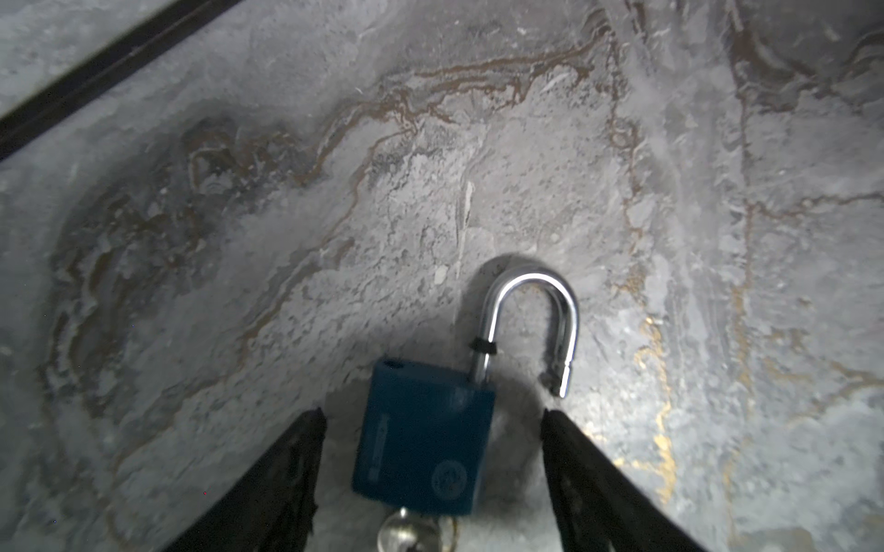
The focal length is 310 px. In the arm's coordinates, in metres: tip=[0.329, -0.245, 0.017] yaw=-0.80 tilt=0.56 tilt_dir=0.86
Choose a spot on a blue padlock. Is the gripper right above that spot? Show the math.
Blue padlock: at (424, 439)
Going straight down, the gripper lands at: (431, 437)
Gap right in the picture ~ -0.002 m
Gap up in the picture ~ 0.002 m
Picture right, in the arm's axes = (cos(yaw), sin(yaw)) = (cos(-0.80), sin(-0.80)) = (0.697, -0.717)
Picture up, in the arm's axes = (-sin(yaw), cos(yaw)) = (0.717, 0.697)
Move = gap right * picture right + gap up * picture up = -0.002 * (0.697, -0.717) + 0.002 * (0.717, 0.697) = (0.000, 0.003) m
New position = tip + move = (0.329, -0.245) + (0.000, 0.003) = (0.329, -0.242) m
Length of the move = sqrt(0.000**2 + 0.003**2) = 0.003 m
Lined up (within 0.02 m)? 0.003 < 0.02, so yes
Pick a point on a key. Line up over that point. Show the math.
Key: at (406, 530)
Going straight down, the gripper lands at: (431, 437)
Gap right in the picture ~ -0.009 m
Gap up in the picture ~ -0.031 m
Picture right, in the arm's axes = (cos(yaw), sin(yaw)) = (cos(-0.80), sin(-0.80)) = (0.697, -0.717)
Picture up, in the arm's axes = (-sin(yaw), cos(yaw)) = (0.717, 0.697)
Move = gap right * picture right + gap up * picture up = -0.009 * (0.697, -0.717) + (-0.031) * (0.717, 0.697) = (-0.028, -0.015) m
New position = tip + move = (0.329, -0.245) + (-0.028, -0.015) = (0.301, -0.260) m
Length of the move = sqrt((-0.028)**2 + (-0.015)**2) = 0.032 m
Lined up before the move (within 0.02 m)? 0.032 >= 0.02, so no
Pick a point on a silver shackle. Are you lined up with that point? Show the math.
Silver shackle: at (529, 275)
Going straight down, the gripper lands at: (431, 437)
Gap right in the picture ~ 0.031 m
Gap up in the picture ~ 0.046 m
Picture right, in the arm's axes = (cos(yaw), sin(yaw)) = (cos(-0.80), sin(-0.80)) = (0.697, -0.717)
Picture up, in the arm's axes = (-sin(yaw), cos(yaw)) = (0.717, 0.697)
Move = gap right * picture right + gap up * picture up = 0.031 * (0.697, -0.717) + 0.046 * (0.717, 0.697) = (0.055, 0.010) m
New position = tip + move = (0.329, -0.245) + (0.055, 0.010) = (0.384, -0.235) m
Length of the move = sqrt(0.055**2 + 0.010**2) = 0.056 m
Lined up (within 0.02 m)? 0.056 >= 0.02, so no
